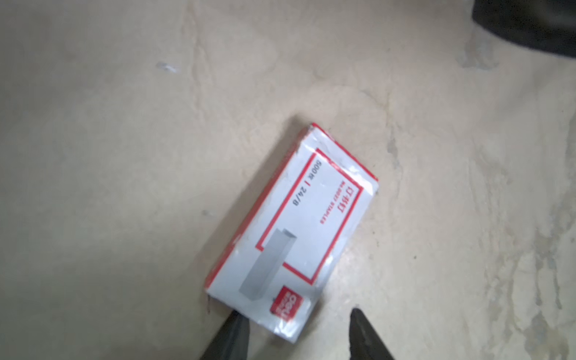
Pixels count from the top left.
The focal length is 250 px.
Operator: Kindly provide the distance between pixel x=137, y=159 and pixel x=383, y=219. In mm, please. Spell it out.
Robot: One hundred seven millimetres.
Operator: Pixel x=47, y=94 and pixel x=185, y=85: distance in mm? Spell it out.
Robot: Forty-two millimetres.
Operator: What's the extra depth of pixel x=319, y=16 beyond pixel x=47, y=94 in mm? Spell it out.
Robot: Twenty-eight millimetres.
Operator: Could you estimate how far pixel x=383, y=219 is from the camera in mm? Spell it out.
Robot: One hundred nineteen millimetres.
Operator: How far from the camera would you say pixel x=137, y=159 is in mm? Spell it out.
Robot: Ninety millimetres.
